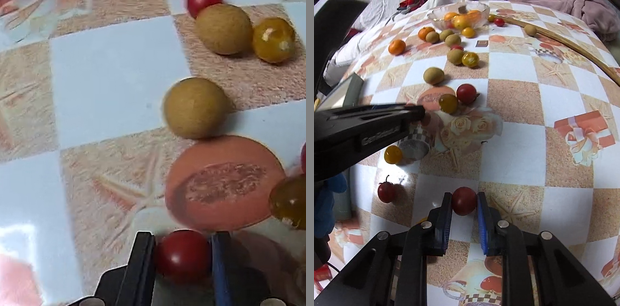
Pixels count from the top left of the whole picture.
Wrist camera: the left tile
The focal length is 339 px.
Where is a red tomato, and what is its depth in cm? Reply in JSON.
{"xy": [183, 256], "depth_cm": 11.0}
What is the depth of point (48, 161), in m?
0.138
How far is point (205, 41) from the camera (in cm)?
15.2
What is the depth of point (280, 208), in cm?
12.2
